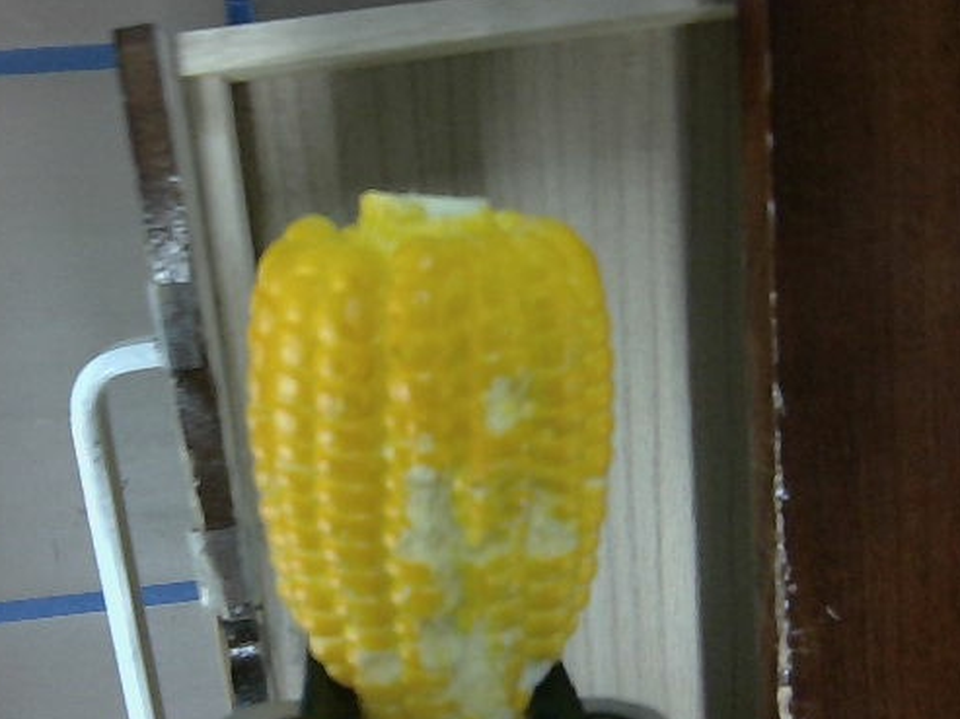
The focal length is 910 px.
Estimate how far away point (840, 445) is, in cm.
21.4
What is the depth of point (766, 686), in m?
0.243
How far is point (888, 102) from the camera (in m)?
0.195
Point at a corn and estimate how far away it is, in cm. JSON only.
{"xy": [433, 355], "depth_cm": 10.8}
